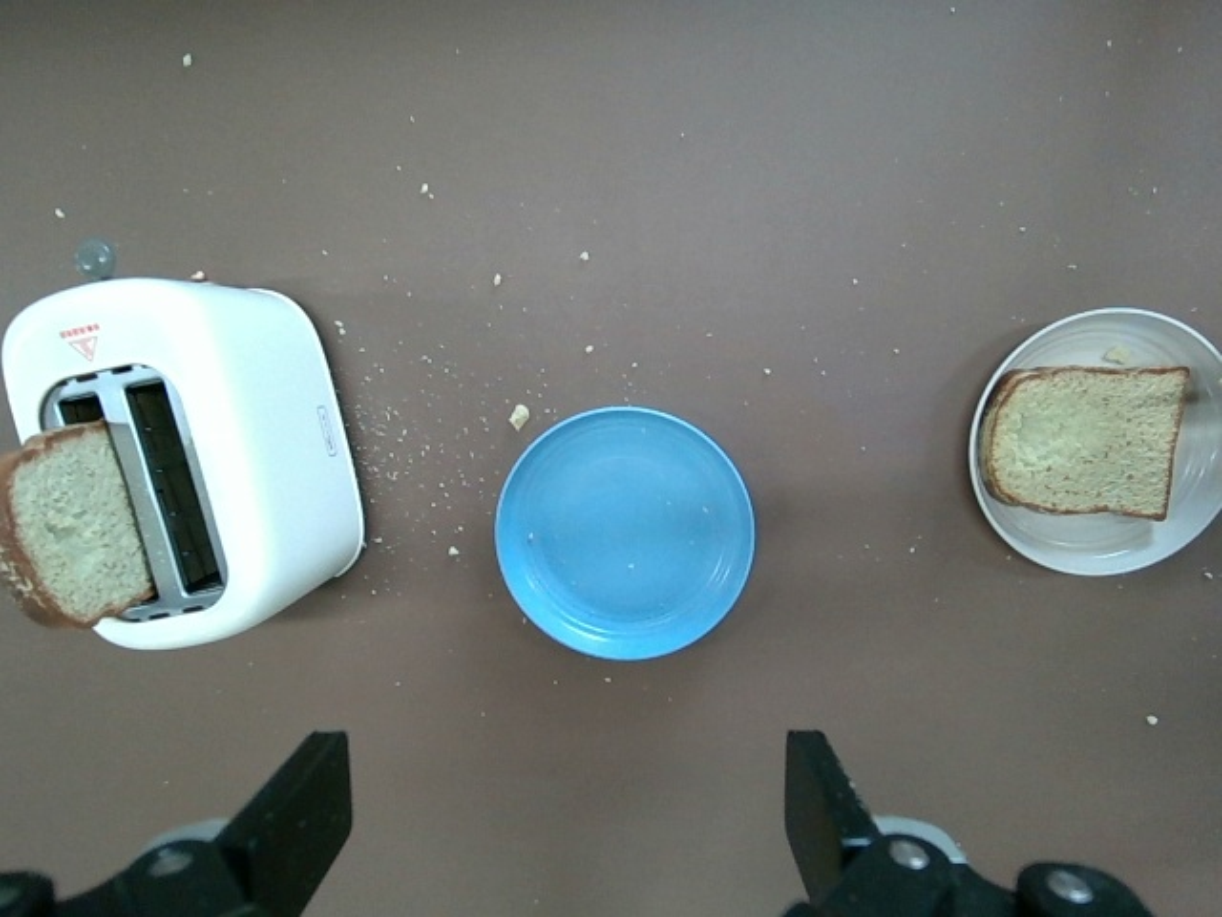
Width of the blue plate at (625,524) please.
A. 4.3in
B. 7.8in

B

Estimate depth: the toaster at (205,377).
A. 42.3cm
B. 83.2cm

A

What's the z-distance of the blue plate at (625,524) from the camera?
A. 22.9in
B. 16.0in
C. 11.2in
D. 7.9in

A

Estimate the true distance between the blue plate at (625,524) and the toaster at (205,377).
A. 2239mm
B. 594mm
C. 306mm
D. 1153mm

C

